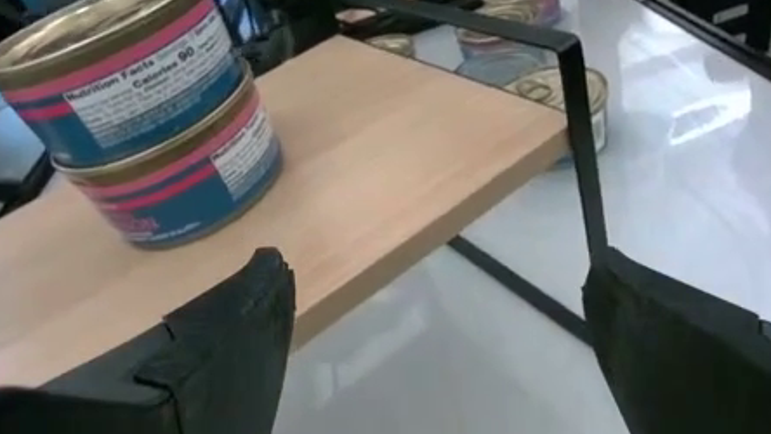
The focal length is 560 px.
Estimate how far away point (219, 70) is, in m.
0.210
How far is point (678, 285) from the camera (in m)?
0.086
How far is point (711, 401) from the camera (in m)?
0.070
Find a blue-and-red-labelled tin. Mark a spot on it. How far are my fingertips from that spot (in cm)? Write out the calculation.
Where the fingertips would meet: pixel (438, 279), depth ~ 11.0 cm
Blue-and-red-labelled tin: pixel (120, 70), depth ~ 18.3 cm
Forward = object depth - fingertip depth = 18.3 - 11.0 = 7.3 cm
Right of the fingertips ~ -9.7 cm
Down from the fingertips ~ -5.5 cm
Total distance = sqrt(forward**2 + right**2 + down**2) = sqrt(7.3**2 + (-9.7)**2 + (-5.5)**2) = 13.3 cm
